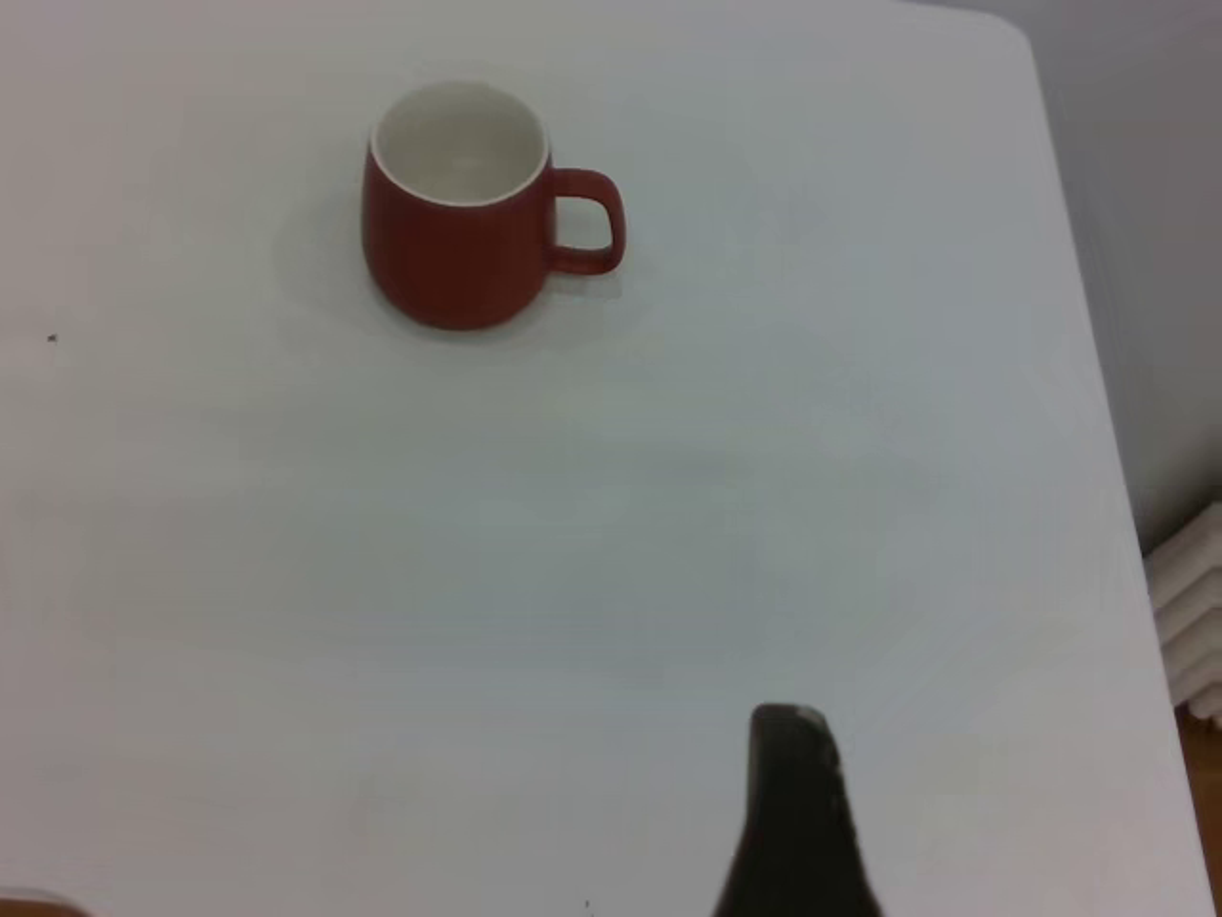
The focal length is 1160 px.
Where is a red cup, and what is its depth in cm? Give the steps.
Location: (464, 186)
Edges: (426, 88), (528, 304)
Apparent size = sqrt((528 - 426)^2 + (304 - 88)^2) = 239 px
Real size: about 11.2 cm
Distance = focal length * real size / apparent size = 1160 * 11.2 / 239 = 54.4 cm
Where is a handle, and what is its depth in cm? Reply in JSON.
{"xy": [575, 182], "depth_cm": 55.1}
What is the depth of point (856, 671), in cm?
50.8
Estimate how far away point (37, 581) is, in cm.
49.1
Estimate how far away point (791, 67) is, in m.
0.695
